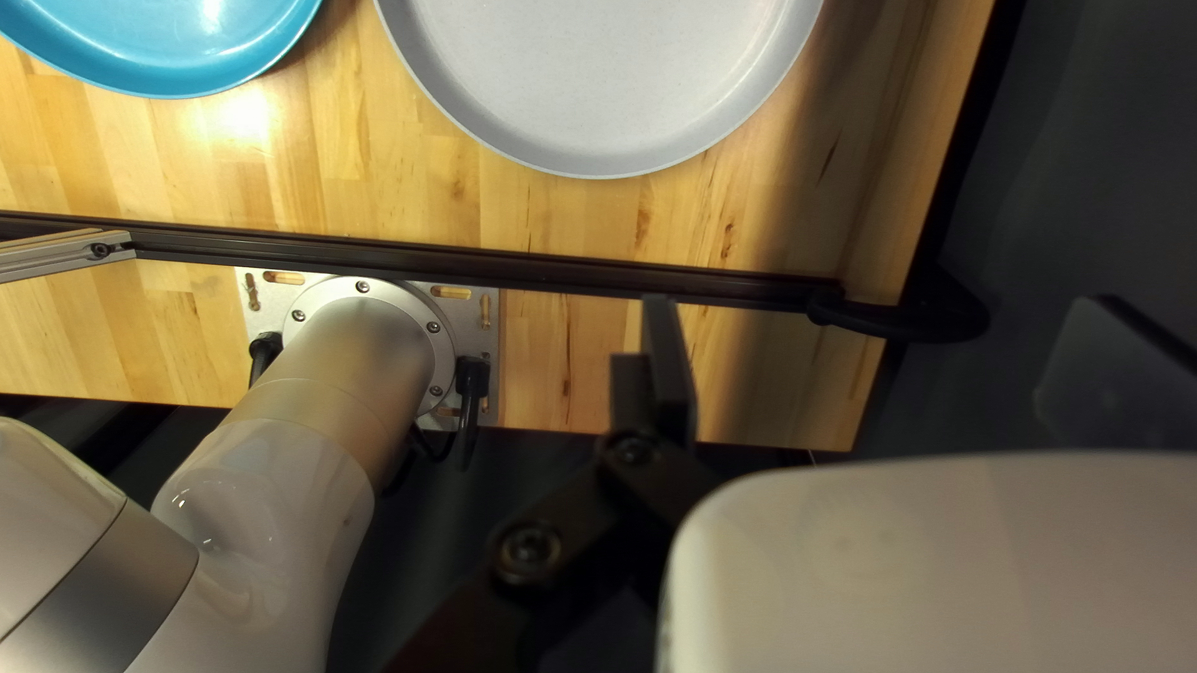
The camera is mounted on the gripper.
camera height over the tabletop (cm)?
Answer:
42.6
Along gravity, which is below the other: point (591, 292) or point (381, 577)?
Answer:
point (591, 292)
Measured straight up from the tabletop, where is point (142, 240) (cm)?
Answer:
1.7
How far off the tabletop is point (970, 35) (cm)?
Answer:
0.0
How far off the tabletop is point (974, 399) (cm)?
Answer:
3.2
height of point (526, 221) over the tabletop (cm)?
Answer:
0.0
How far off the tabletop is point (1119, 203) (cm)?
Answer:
6.2
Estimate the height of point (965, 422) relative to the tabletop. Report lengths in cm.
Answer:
3.3
